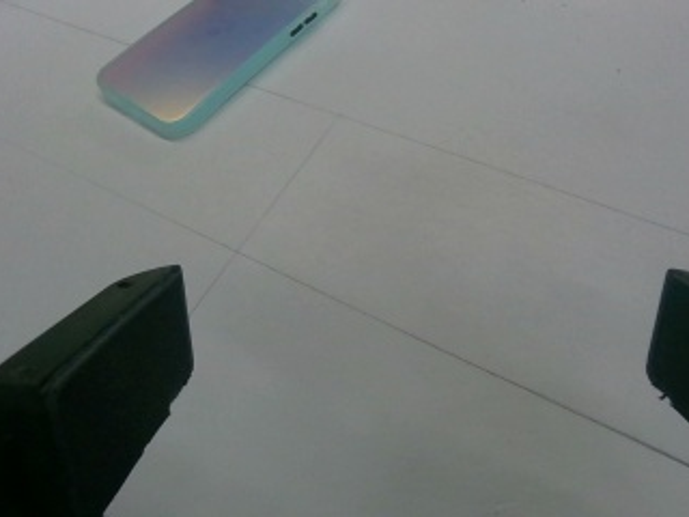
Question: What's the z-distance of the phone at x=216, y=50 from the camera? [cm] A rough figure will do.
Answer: That's 28 centimeters.

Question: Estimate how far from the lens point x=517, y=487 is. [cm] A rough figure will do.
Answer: Around 16 centimeters.

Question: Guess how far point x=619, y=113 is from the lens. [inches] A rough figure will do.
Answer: It's about 9 inches away.

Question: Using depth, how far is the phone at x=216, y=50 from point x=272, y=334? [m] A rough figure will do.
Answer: approx 0.18 meters

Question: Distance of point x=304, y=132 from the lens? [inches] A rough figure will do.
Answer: I'd estimate 10 inches.

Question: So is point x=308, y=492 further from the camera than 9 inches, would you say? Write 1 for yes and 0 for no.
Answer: 0

